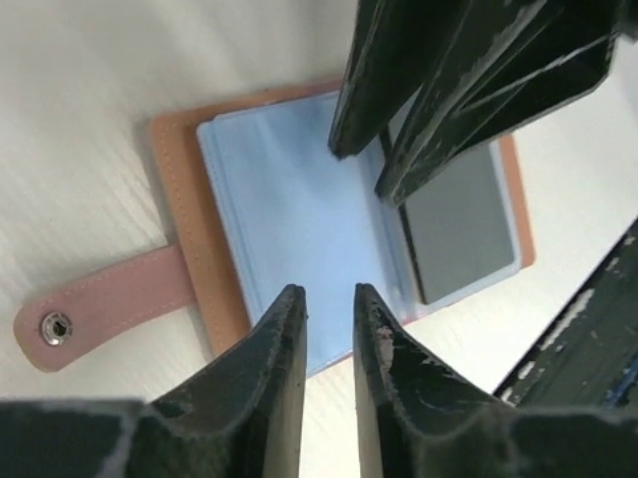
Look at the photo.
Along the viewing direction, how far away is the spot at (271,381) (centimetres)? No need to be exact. Roughly 8 centimetres.
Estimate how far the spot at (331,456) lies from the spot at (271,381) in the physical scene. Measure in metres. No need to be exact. I'd say 0.16 metres.
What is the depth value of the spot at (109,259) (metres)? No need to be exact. I'd estimate 0.19 metres.
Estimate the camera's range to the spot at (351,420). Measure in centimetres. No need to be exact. 23 centimetres from the camera.
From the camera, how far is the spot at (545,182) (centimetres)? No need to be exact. The camera is 28 centimetres from the spot at (545,182).
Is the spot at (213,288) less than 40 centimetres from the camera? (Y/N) Y
